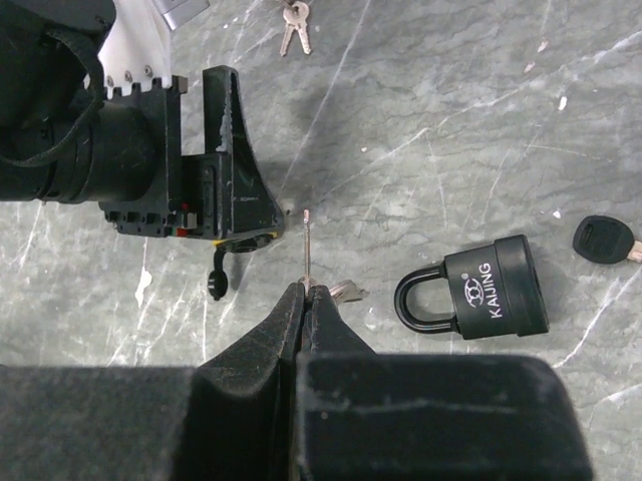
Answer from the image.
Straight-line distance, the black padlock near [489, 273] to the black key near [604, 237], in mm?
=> Around 67 mm, point to point.
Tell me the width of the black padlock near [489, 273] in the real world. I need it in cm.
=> Roughly 5.1 cm.
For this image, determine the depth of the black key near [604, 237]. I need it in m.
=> About 0.244 m.
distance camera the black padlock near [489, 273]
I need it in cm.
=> It's 25.1 cm away.
